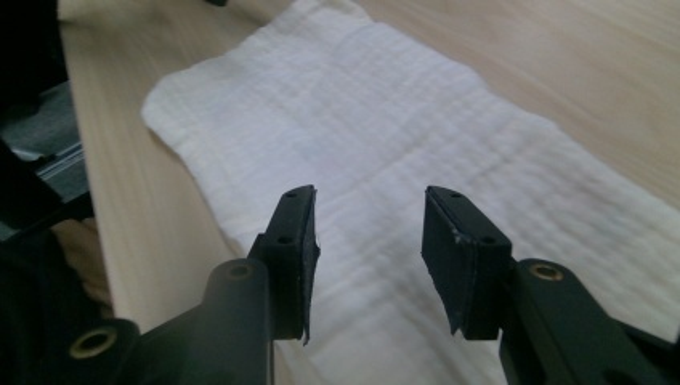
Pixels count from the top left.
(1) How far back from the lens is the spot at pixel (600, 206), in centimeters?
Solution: The spot at pixel (600, 206) sits about 13.9 cm away.
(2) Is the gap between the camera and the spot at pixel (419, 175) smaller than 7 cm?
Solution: No.
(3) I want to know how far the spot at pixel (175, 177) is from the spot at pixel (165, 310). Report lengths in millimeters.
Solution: approx 72 mm
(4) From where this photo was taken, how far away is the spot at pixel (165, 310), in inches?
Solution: About 5.8 in from the camera.
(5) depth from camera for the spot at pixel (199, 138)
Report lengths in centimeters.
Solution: 19.8 cm, roughly.
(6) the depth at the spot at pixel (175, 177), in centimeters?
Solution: Approximately 18.6 cm.
